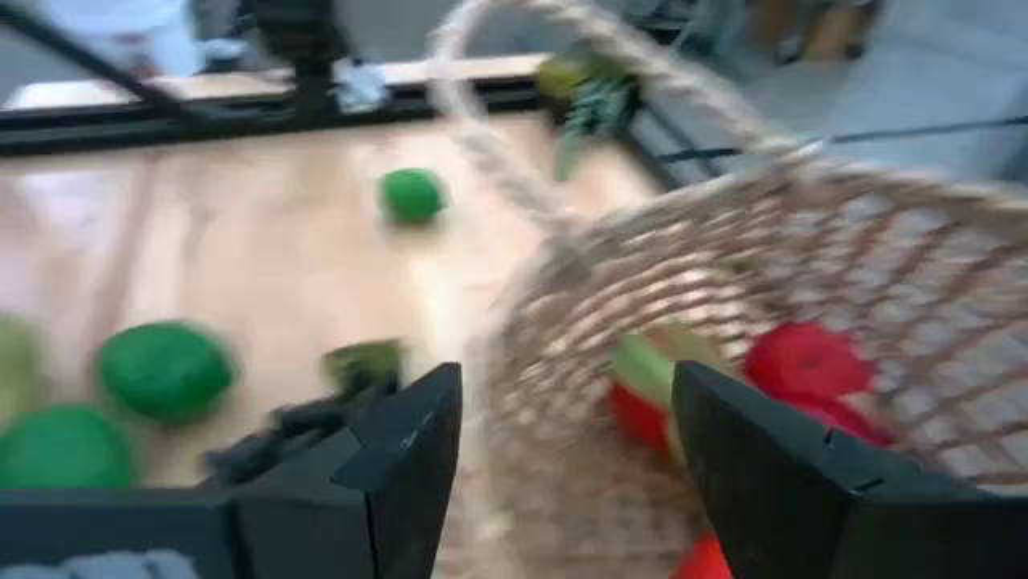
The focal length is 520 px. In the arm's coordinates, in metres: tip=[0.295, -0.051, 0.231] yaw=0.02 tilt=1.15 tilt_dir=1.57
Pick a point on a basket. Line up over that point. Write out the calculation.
Basket: at (872, 250)
Going straight down, the gripper lands: below the image
Offset right in the image ≈ 0.176 m
Offset up in the image ≈ 0.141 m
Image right, in the arm's axes = (cos(yaw), sin(yaw)) = (cos(0.02), sin(0.02)) = (1.000, 0.020)
Image up, in the arm's axes = (-sin(yaw), cos(yaw)) = (-0.020, 1.000)
Move = offset right × image right + offset up × image up = 0.176 × (1.000, 0.020) + 0.141 × (-0.020, 1.000) = (0.173, 0.145) m
Goal = tip + move = (0.295, -0.051) + (0.173, 0.145) = (0.468, 0.094) m
Distance to move = √(0.173² + 0.145²) = 0.226 m
Lined up already (within 0.02 m)? 0.226 ≥ 0.02, so no
